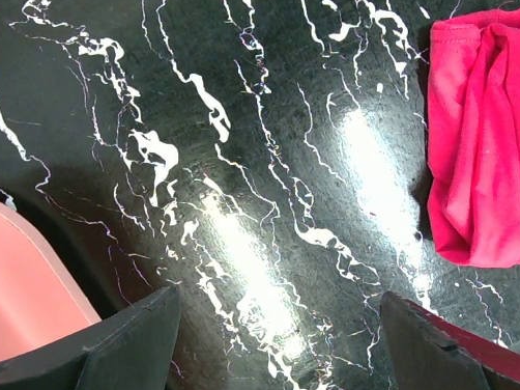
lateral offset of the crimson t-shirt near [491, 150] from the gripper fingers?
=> right 14.1 cm
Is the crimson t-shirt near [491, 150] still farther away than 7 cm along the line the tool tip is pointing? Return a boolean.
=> true
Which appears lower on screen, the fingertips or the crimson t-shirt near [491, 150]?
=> the fingertips
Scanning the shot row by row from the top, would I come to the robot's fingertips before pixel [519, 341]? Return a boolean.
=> true
